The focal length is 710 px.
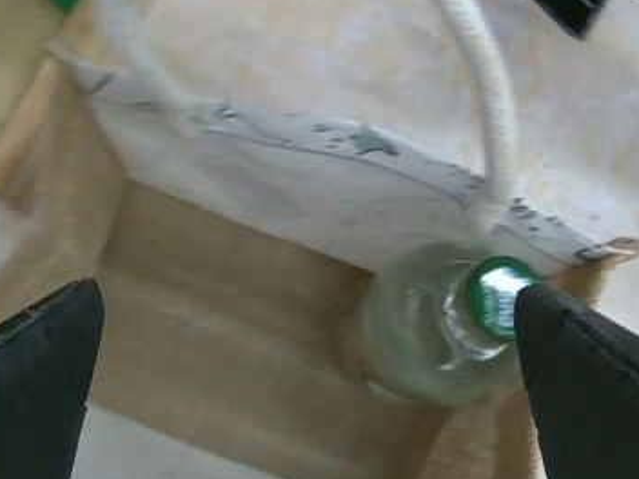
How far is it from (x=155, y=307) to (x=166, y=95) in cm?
17.6

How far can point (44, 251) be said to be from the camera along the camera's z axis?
0.822 feet

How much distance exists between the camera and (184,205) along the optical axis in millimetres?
382

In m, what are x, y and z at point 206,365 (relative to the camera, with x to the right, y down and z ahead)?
(-0.059, 0.065, 0.368)

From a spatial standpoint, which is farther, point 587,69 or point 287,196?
point 587,69

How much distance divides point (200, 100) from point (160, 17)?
0.20m

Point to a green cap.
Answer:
[498,298]

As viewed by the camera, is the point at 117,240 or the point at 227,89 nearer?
the point at 117,240

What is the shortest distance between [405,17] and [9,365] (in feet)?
1.22

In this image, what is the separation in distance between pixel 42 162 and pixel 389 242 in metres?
0.16

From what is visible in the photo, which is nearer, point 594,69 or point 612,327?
point 612,327

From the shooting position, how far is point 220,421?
1.191ft

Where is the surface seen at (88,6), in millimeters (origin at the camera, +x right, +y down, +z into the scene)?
(-117, -118, 351)

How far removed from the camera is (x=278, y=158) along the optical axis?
275 mm

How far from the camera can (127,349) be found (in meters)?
0.36

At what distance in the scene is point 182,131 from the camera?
25.0 centimetres

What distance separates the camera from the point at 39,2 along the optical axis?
1.301ft

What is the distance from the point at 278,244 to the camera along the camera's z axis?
1.263 feet
